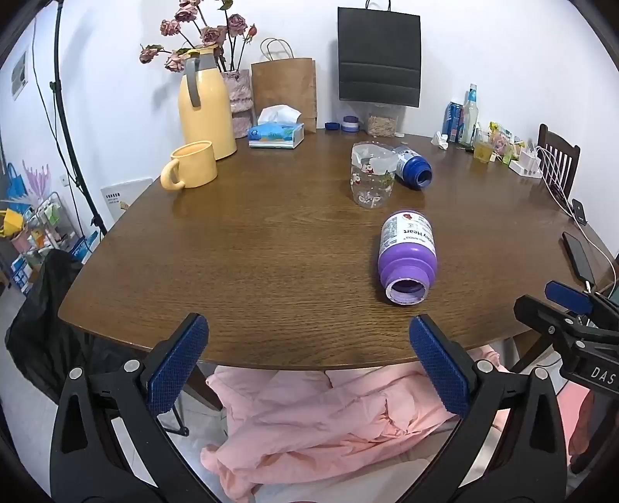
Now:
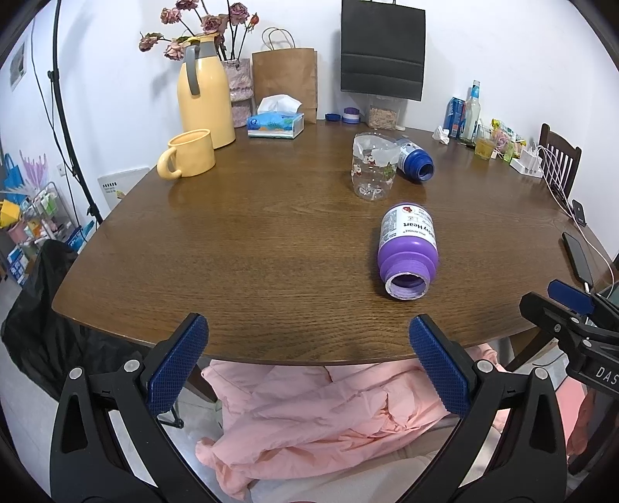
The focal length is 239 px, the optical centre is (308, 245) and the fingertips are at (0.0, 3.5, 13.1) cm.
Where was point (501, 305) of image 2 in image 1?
[500, 307]
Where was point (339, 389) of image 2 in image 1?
[338, 395]
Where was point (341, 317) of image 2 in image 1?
[342, 323]
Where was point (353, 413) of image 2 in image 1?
[351, 418]
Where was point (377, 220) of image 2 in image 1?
[377, 227]
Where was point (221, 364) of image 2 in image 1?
[226, 371]
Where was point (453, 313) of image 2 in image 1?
[452, 316]
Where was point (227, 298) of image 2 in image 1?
[231, 306]
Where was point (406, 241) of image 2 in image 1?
[406, 248]
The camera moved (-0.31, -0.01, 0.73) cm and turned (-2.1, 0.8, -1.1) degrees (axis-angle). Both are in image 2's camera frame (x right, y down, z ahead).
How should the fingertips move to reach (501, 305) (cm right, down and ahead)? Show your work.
In image 1: (500, 307)
Lens distortion: too large to triangulate
Depth ≈ 21.3 cm
Right of the camera ≈ 23.5 cm
Down from the camera ≈ 7.3 cm
Offset = (right, down, depth) − fingertips = (23.5, 7.3, 21.3) − (0.0, 3.5, 13.1) = (23.5, 3.8, 8.2) cm
Between the fingers? no
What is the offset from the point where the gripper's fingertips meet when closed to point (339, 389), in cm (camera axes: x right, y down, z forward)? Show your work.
In image 1: (338, 395)
Lens distortion: too large to triangulate
Depth ≈ 22.9 cm
Right of the camera ≈ 3.4 cm
Down from the camera ≈ 16.0 cm
Offset = (right, down, depth) − fingertips = (3.4, 16.0, 22.9) − (0.0, 3.5, 13.1) = (3.4, 12.5, 9.8) cm
Between the fingers? no
